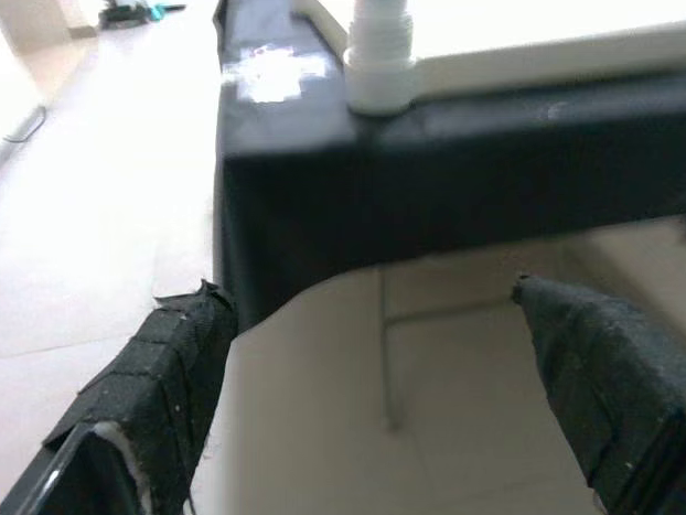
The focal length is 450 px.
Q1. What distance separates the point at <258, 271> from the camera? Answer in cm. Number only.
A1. 33.5

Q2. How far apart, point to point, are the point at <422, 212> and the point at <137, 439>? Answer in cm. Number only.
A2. 29.7

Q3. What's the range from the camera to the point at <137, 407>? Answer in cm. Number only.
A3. 6.3

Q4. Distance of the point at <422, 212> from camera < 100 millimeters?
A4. no

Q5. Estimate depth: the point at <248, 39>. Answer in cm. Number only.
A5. 51.9

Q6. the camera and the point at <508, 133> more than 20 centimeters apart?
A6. yes

